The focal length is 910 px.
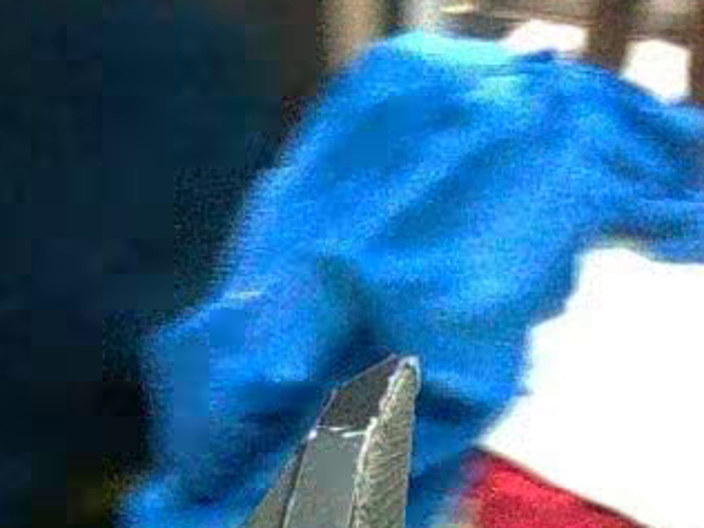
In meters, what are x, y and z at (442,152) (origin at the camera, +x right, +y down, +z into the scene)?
(0.036, -0.044, 0.361)

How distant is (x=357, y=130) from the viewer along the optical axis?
0.402m

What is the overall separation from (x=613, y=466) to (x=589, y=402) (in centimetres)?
2.4

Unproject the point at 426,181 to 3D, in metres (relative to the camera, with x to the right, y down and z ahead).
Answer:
(0.028, -0.031, 0.343)

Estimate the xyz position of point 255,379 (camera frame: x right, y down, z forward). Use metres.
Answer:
(-0.035, 0.042, 0.336)

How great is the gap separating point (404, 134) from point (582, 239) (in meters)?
0.095

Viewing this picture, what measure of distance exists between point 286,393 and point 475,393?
0.224 feet

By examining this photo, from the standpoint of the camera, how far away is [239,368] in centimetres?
34.4

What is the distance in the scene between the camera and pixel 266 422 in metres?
0.335

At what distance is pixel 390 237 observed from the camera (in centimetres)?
33.9

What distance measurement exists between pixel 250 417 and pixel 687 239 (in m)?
0.187

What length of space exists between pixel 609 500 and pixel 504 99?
0.165 m

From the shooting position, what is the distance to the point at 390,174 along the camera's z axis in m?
0.385

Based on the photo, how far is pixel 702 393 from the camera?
0.312 m

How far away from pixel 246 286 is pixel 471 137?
109mm

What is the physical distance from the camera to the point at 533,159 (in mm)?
354

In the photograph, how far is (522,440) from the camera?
317mm

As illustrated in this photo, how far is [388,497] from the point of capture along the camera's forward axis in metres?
0.093
